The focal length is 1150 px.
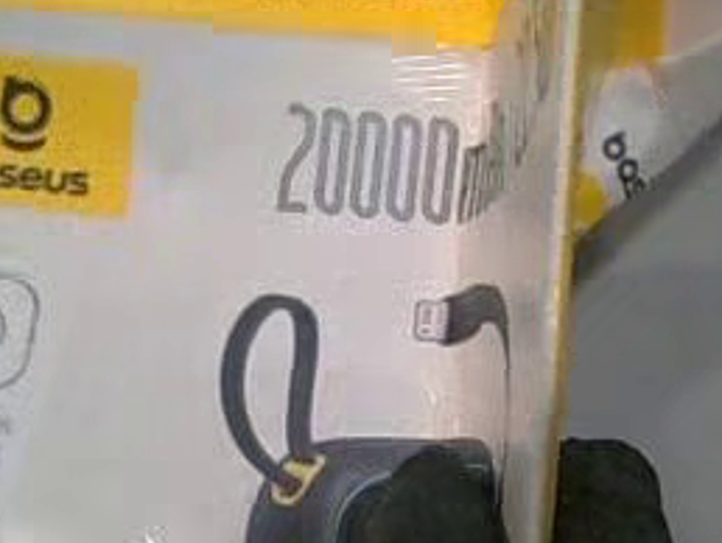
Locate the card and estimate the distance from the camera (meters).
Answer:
(57, 387), 0.119 meters

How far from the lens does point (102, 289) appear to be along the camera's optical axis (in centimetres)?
12.1

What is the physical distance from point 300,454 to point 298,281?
1.8 cm

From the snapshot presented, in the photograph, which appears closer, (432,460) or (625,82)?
(432,460)

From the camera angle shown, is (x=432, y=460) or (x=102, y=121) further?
(x=102, y=121)

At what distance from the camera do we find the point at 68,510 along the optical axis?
11.5cm

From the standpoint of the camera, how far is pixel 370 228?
123mm

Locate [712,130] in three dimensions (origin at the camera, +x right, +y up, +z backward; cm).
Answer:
(4.2, 1.6, -13.7)

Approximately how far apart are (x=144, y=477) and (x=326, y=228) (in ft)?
0.106

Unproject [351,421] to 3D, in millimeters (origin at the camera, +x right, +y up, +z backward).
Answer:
(-1, -15, -117)

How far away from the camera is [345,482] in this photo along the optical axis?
11.4 cm

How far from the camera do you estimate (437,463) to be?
0.094 m

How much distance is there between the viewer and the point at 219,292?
122mm

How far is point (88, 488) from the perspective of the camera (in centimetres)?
11.6

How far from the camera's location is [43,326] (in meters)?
0.120

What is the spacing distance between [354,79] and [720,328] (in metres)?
0.049
